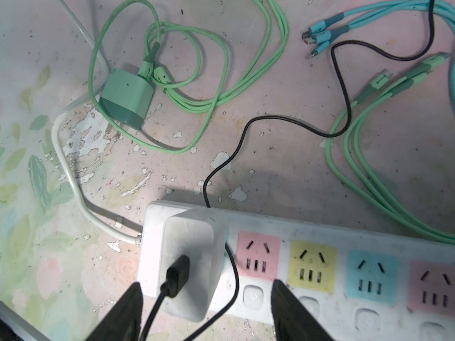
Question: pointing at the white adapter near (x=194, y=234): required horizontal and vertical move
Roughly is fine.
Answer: left 0 cm, up 1 cm

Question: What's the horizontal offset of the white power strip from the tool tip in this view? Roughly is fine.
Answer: right 14 cm

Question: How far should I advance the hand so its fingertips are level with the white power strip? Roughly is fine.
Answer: ~3 cm

